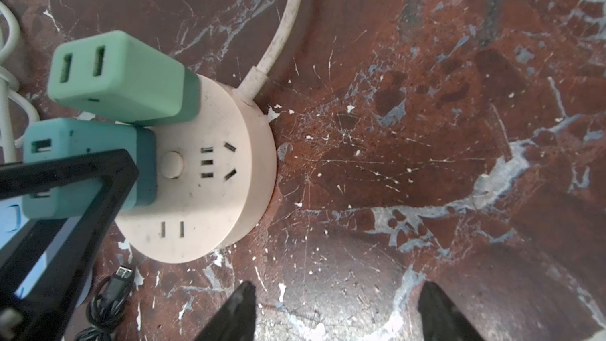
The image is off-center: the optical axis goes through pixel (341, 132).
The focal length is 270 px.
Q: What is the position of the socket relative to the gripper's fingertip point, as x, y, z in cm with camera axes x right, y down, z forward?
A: [-6.1, -2.2, 5.0]
